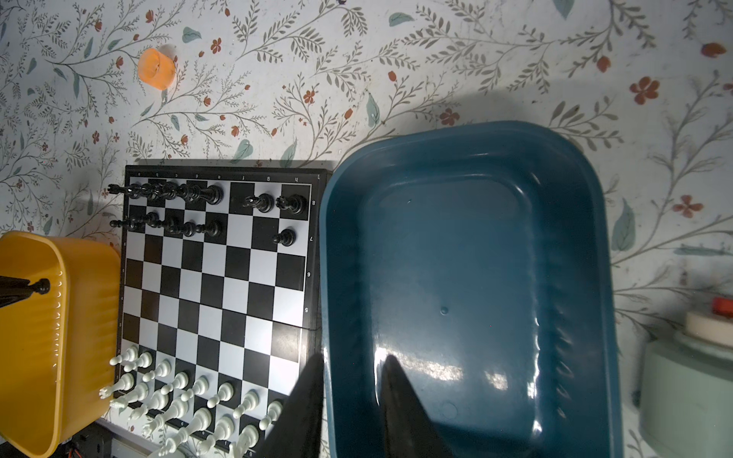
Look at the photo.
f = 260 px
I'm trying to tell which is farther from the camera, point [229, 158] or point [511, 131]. point [229, 158]
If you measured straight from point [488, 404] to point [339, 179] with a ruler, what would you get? 205 mm
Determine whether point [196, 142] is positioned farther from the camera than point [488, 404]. yes
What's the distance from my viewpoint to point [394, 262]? 229 mm
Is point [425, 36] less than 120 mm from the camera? no
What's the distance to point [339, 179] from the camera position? 181 mm
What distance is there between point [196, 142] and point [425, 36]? 275 mm
